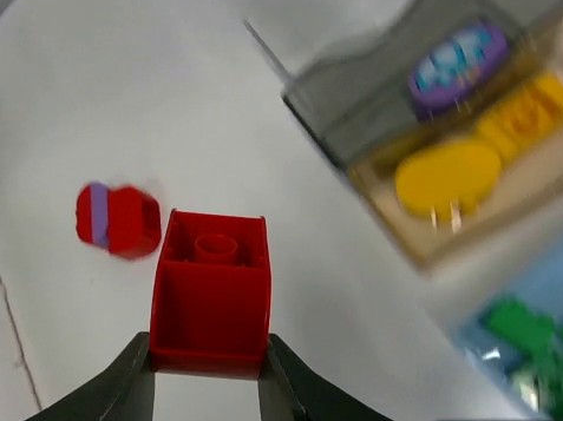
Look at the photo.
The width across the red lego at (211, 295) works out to 32mm.
